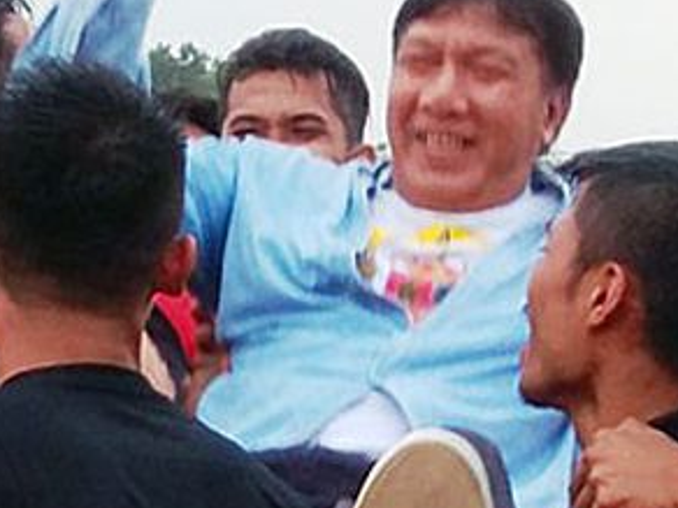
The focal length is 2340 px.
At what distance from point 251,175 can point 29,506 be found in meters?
1.06

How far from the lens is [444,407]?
2.99m

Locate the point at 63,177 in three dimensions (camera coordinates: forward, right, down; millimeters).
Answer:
(2386, -278, -78)

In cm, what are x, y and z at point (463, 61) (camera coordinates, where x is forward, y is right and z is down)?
(323, 17, -27)

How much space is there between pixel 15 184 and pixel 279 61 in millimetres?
2261

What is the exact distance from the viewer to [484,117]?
10.4ft

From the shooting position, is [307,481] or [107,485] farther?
[307,481]

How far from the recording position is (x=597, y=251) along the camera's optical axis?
8.49 ft

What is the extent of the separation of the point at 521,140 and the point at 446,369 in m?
0.38

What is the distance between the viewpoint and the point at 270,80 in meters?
4.59

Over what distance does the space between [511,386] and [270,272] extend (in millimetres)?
364

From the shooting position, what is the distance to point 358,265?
3155mm

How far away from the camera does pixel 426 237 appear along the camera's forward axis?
317cm

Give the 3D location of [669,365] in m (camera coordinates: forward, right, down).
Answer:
(2.55, 0.36, 0.12)

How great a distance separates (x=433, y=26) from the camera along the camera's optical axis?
10.7 feet

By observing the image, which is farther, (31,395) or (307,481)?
(307,481)

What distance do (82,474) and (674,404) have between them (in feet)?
2.20

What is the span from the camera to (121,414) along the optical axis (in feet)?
7.78

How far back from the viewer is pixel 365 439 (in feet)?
9.76

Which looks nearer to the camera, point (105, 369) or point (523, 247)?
point (105, 369)

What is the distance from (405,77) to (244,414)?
538mm
